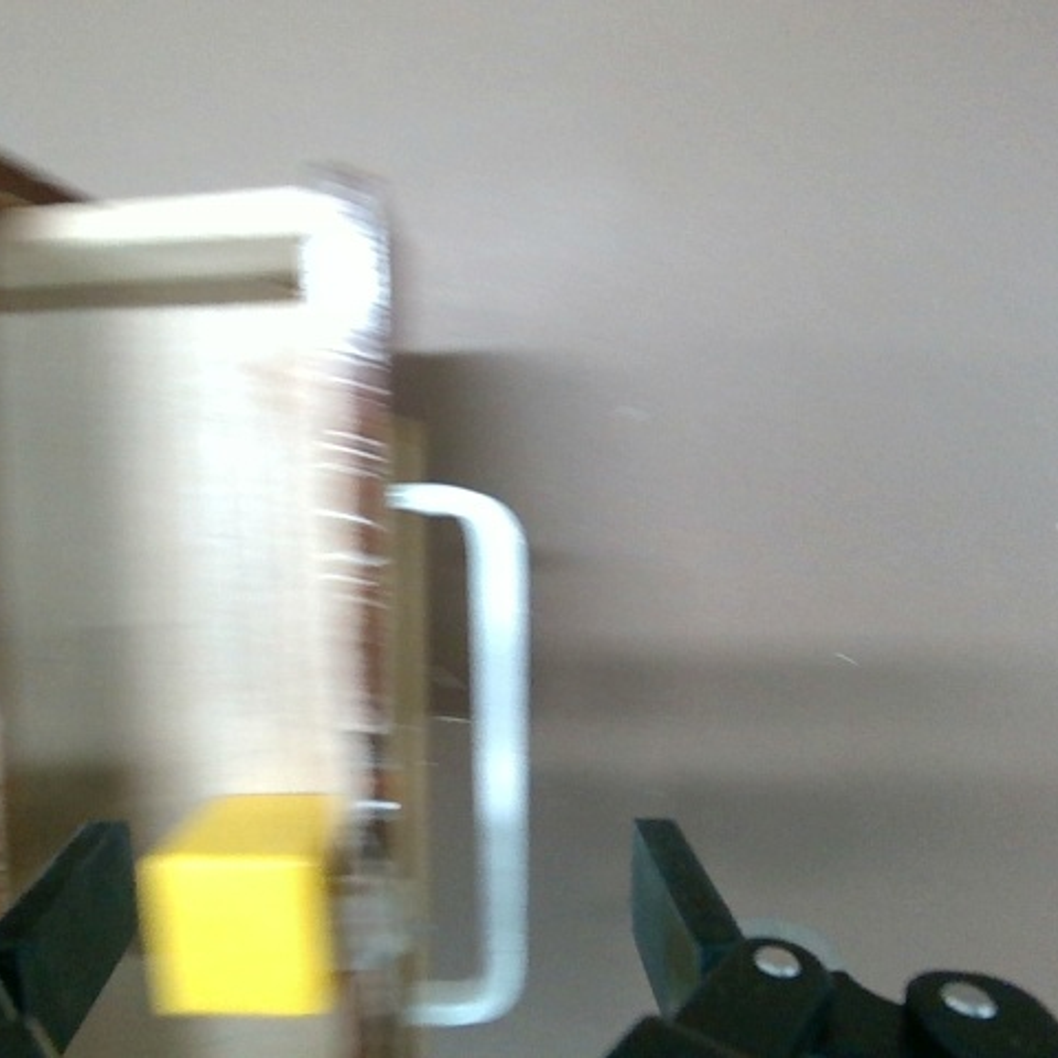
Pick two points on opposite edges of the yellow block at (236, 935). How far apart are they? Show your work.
Physical size ≈ 6.0 cm
Opposite edges: (235, 1012), (240, 796)
Size in pixels = √((240 − 235)² + (1012 − 796)²) = 216 px
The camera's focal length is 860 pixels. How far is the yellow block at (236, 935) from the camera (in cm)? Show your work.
Depth = focal length × physical size ÷ size in pixels = 860 × 6.0 ÷ 216 = 23.9 cm
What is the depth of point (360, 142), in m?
0.386
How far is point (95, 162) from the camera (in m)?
0.409
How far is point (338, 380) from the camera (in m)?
0.212
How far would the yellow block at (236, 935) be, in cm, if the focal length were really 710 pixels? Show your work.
Depth = focal length × physical size ÷ size in pixels = 710 × 6.0 ÷ 216 = 19.7 cm
